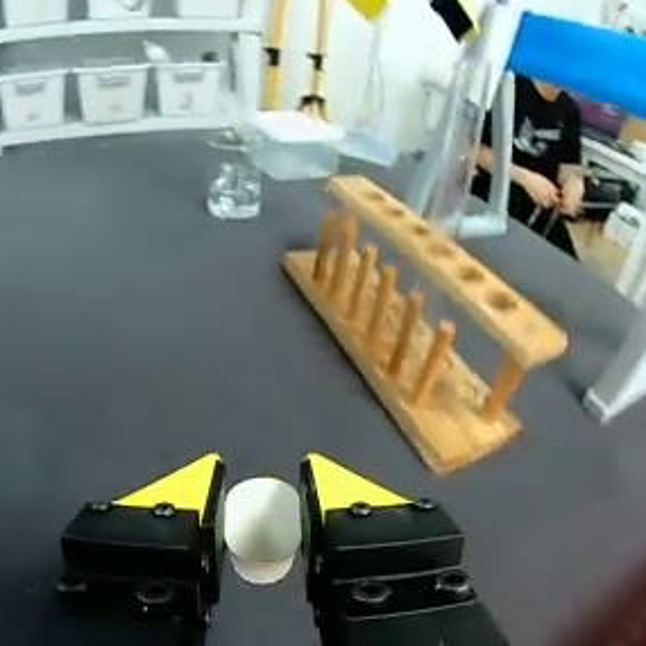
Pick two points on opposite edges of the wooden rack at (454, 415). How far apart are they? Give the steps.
Real span ≈ 10.3 cm
Edges: (365, 376), (466, 254)
Span in pixels = √((466 - 365)² + (376 - 254)²) = 158 px
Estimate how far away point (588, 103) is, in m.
1.736
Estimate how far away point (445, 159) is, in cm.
44.5
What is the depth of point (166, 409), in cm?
27.9
